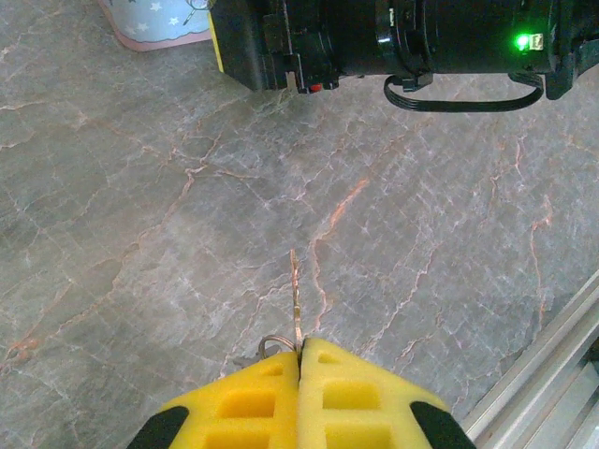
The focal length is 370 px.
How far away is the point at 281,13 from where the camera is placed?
0.568 ft

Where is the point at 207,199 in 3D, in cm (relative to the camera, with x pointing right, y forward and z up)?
(-5.5, 23.1, 1.6)

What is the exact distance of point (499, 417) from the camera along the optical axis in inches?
11.19

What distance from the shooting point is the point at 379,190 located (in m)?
0.29

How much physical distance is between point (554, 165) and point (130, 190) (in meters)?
0.44

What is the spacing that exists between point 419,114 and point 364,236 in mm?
142

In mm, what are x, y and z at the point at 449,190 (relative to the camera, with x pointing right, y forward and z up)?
(138, 328, 31)

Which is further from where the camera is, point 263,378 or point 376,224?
point 376,224

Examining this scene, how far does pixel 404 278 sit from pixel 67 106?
251 mm

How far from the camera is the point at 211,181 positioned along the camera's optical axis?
9.25 inches

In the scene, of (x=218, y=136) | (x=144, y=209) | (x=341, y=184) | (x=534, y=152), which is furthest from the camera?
(x=534, y=152)

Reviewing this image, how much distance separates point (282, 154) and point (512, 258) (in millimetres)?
240

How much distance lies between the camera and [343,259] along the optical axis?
261 millimetres

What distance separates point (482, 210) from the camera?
340 millimetres

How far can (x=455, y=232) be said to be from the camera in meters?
0.32

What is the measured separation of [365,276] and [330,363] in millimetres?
193

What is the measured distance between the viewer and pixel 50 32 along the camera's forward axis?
0.711 feet

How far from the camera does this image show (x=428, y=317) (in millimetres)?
280

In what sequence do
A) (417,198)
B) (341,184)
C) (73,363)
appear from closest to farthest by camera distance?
(73,363) → (341,184) → (417,198)

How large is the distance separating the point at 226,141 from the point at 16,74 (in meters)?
0.12

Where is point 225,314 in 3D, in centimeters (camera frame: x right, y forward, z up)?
(-4.1, 21.7, -5.3)

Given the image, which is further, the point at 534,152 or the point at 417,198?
the point at 534,152
